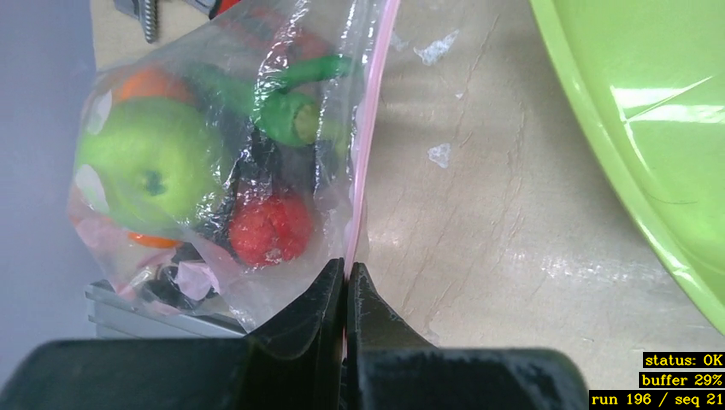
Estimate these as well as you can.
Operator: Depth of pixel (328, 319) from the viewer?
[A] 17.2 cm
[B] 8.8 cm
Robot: B
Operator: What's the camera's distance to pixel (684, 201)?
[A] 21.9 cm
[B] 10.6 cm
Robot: A
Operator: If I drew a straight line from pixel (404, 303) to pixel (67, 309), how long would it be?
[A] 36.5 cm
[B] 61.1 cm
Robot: A
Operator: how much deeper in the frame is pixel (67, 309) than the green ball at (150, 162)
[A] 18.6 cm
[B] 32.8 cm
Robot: A
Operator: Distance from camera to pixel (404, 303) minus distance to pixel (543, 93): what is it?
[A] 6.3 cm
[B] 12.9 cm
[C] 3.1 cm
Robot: A
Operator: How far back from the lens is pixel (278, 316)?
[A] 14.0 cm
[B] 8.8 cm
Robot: B
